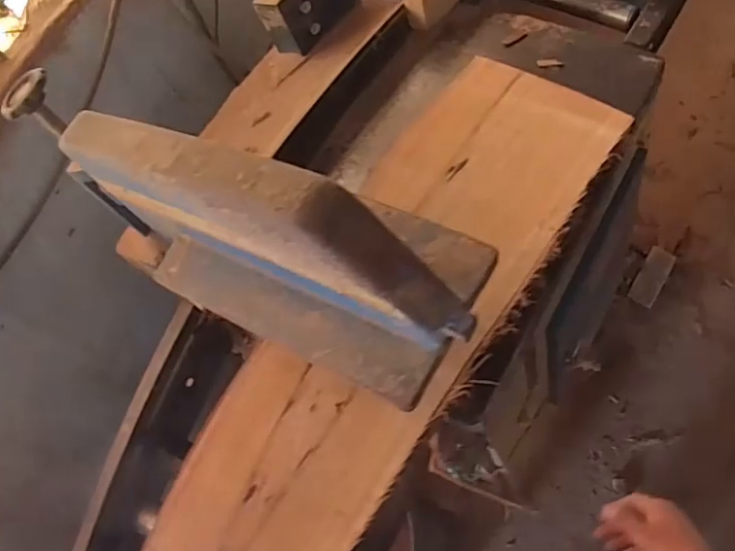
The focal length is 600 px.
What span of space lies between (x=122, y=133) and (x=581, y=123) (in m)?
0.568

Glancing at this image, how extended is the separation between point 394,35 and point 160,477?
2.492ft

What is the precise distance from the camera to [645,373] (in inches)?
58.79

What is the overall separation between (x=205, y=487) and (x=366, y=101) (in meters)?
0.623

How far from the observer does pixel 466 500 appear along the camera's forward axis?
1.287 metres

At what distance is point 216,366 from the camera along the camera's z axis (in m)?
0.896

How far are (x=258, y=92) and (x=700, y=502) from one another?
4.713ft

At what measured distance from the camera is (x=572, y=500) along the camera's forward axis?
1.357m

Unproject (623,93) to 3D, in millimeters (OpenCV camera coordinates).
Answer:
(366, -295, 821)

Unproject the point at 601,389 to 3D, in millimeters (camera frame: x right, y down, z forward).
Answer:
(639, 303, 1524)

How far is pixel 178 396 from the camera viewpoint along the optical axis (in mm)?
860

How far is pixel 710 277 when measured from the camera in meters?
1.532

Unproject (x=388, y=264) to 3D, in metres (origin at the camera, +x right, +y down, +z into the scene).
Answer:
(0.018, -0.009, 0.505)

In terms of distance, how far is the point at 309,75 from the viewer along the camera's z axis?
3.398 feet

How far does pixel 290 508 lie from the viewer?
64.4 cm

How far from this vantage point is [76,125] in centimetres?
62.1
